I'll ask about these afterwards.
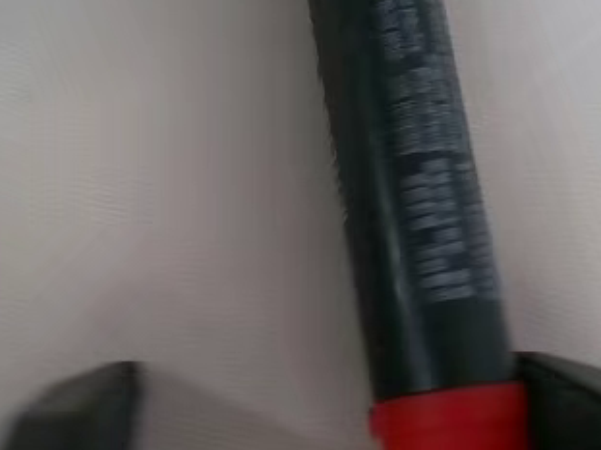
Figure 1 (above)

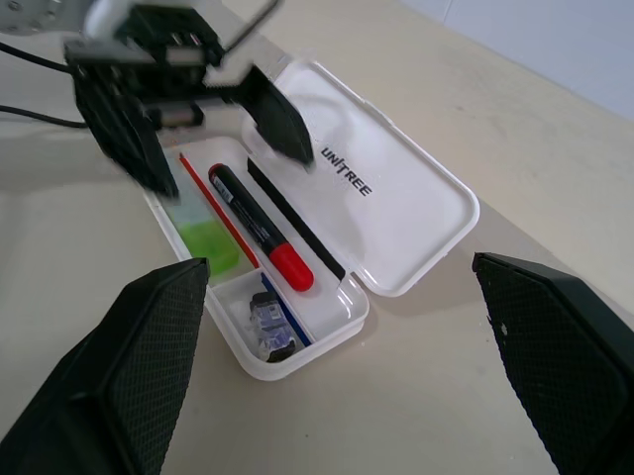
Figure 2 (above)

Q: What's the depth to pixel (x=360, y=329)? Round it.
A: 25 centimeters.
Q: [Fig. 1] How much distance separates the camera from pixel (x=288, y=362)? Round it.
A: 10 centimeters.
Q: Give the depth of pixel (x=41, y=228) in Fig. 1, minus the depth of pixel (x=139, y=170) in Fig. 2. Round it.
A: -8 centimeters.
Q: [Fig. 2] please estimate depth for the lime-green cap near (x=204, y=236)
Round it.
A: 26 centimeters.
